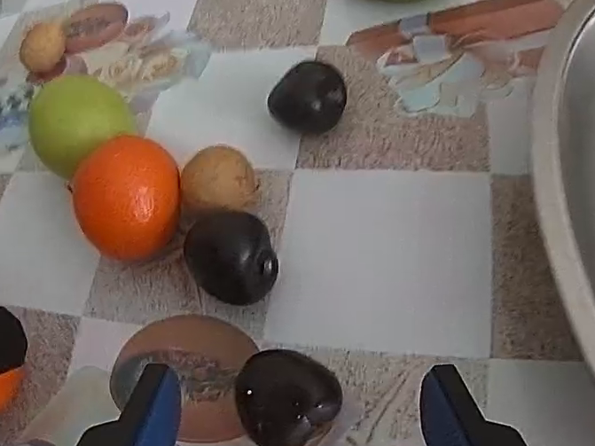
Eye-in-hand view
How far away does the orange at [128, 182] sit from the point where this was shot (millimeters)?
155 millimeters
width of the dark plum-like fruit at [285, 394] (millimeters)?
25 millimeters
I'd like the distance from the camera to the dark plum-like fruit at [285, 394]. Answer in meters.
0.129 meters
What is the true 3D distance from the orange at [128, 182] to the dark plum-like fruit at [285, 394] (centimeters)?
7.6 centimeters
